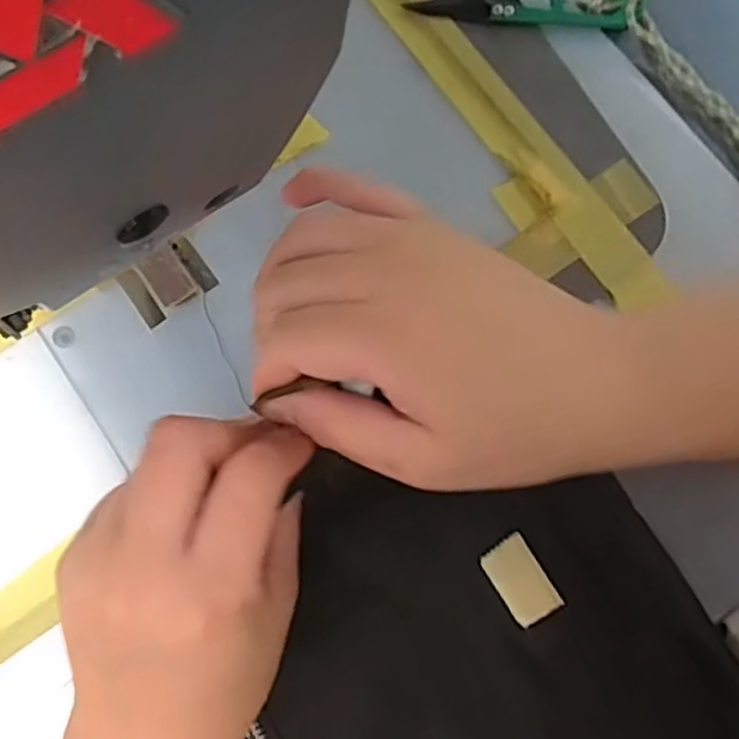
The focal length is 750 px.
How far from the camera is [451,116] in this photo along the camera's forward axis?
0.333 metres

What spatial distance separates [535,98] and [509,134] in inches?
0.85

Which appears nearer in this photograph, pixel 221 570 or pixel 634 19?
pixel 221 570

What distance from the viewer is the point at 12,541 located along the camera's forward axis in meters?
0.281

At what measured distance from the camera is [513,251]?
324mm

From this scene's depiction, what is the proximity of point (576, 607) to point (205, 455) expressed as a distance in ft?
0.530

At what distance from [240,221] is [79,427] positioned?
0.356 feet

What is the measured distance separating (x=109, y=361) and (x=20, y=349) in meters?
0.037

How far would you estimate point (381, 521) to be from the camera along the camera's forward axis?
292 mm

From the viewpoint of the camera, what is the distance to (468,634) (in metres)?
0.293

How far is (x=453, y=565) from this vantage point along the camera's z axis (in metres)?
0.294

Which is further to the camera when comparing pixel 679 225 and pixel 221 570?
pixel 679 225

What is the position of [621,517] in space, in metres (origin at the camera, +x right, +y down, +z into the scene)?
(0.094, 0.055, 0.301)

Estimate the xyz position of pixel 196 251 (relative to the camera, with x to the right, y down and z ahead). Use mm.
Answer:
(-74, -50, 308)

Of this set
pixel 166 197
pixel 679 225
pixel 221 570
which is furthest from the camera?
pixel 679 225

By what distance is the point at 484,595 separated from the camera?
0.294m

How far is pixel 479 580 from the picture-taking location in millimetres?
295

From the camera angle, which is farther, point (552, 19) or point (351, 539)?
point (552, 19)

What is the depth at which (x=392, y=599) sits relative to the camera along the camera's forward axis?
292mm

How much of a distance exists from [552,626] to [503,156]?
19.3 centimetres

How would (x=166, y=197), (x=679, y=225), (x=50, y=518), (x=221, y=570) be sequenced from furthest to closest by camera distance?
(x=679, y=225) > (x=50, y=518) > (x=221, y=570) > (x=166, y=197)

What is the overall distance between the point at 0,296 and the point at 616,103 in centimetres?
28.6

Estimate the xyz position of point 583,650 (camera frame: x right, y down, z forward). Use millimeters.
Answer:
(77, 102, 296)
